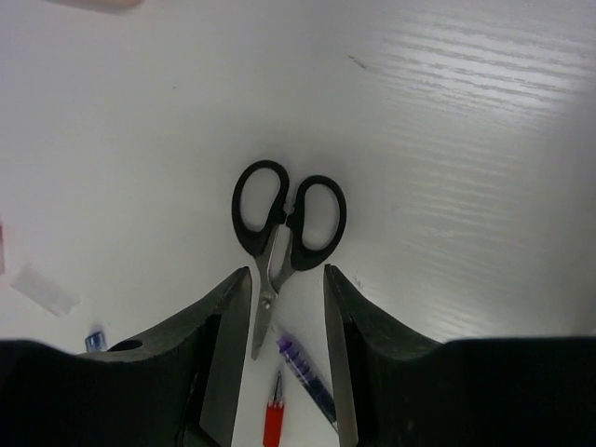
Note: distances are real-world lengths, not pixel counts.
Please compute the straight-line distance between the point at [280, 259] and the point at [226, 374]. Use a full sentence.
The distance separating the point at [280, 259] and the point at [226, 374] is roughly 0.104 metres.

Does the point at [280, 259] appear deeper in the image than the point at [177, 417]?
Yes

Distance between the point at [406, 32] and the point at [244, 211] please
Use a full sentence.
The vector from the point at [406, 32] to the point at [244, 211] has a length of 0.115 metres.

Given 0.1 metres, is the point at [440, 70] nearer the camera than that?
No

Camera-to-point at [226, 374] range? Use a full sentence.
The z-distance from the camera to the point at [226, 374] is 0.098 metres.

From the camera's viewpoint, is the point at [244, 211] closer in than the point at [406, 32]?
No

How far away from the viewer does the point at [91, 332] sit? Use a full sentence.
From where the picture was taken, the point at [91, 332] is about 0.249 metres away.

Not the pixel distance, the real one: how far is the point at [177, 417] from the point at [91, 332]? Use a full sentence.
The estimated distance from the point at [91, 332] to the point at [177, 417] is 0.224 metres.

